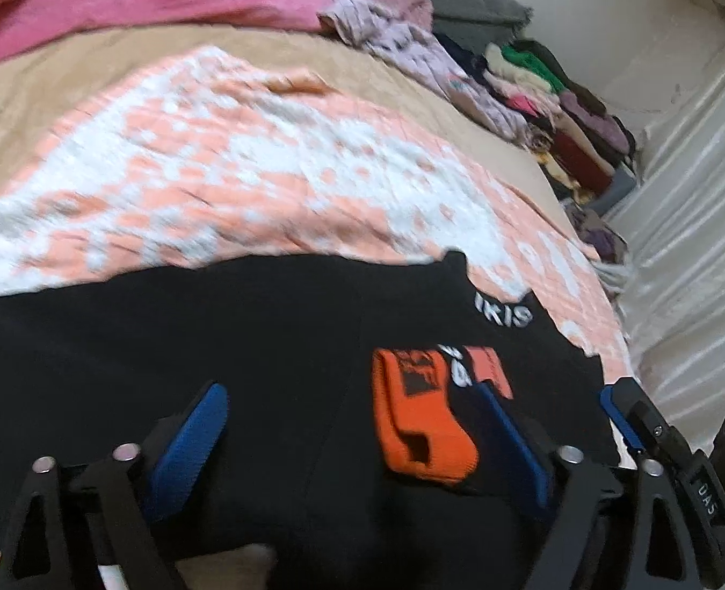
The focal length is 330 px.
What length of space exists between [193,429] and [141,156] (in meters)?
0.224

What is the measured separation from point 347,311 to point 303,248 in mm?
58

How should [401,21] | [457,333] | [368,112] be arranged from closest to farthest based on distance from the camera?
[457,333], [368,112], [401,21]

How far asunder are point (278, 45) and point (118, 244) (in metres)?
0.531

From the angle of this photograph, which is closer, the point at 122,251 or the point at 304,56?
the point at 122,251

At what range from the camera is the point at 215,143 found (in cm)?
24.0

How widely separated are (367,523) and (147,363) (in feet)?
0.427

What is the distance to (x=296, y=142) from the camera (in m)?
0.293

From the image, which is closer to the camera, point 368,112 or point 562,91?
point 368,112

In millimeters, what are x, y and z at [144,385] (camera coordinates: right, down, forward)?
(-98, 41, 122)

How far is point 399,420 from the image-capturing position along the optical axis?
16.2 centimetres

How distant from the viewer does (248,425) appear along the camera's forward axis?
5.50 inches

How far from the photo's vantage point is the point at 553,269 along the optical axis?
0.488m

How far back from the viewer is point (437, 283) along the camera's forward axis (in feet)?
0.835

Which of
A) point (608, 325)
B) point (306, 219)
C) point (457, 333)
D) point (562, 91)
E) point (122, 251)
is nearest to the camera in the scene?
point (122, 251)

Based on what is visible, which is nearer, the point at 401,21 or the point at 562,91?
the point at 401,21

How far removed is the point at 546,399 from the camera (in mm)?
269

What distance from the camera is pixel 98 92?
20.7 cm

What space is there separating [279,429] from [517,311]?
25.4 cm

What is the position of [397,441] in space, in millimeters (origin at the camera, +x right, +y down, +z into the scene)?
(19, 76, 159)

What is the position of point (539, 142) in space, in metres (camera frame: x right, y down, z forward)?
(0.869, -0.737, 1.317)

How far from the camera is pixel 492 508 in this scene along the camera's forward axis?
0.172 metres

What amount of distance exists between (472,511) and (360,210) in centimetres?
23.0
